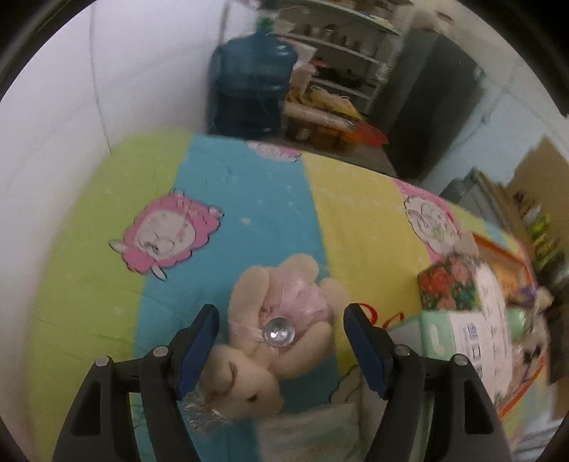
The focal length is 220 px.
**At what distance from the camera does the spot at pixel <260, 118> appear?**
69.4cm

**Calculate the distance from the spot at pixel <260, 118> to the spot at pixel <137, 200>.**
68.9cm

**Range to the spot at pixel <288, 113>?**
70.9cm

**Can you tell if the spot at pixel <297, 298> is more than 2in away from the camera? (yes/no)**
Yes

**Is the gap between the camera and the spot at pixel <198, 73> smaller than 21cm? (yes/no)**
No

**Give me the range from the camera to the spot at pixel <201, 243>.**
15.0cm

